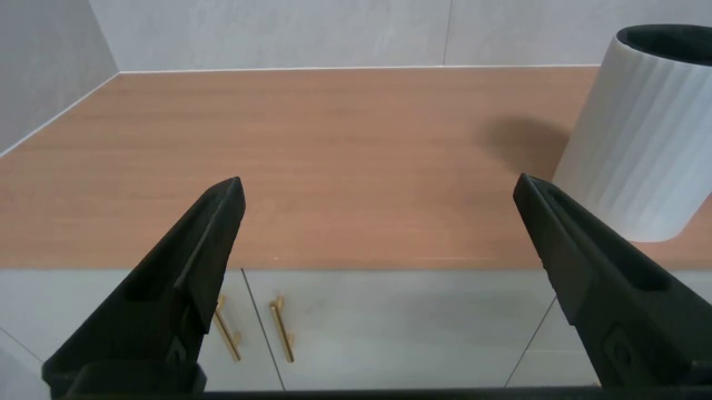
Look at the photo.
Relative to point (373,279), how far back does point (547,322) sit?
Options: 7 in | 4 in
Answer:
4 in
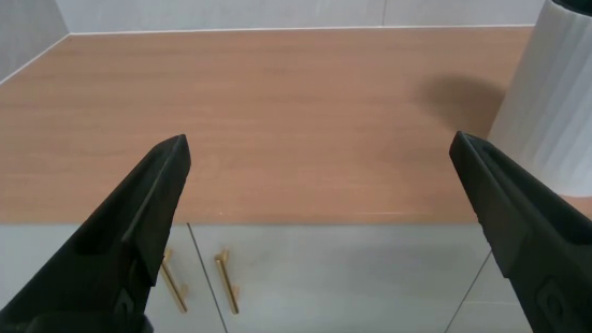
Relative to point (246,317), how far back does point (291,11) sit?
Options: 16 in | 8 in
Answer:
8 in
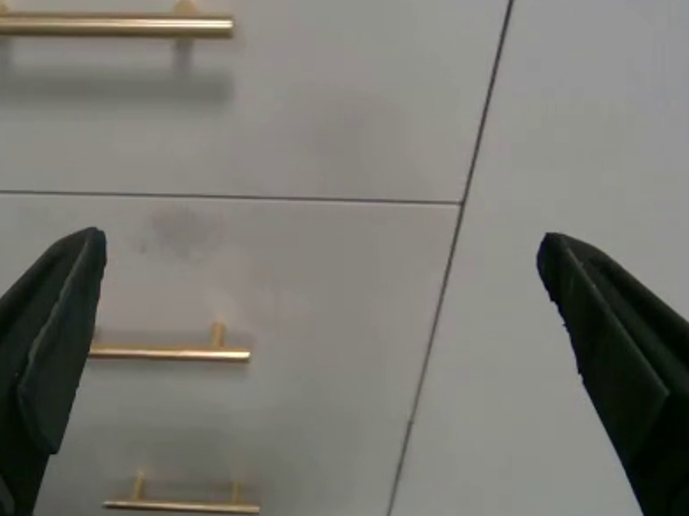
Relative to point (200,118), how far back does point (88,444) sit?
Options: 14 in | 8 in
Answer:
8 in
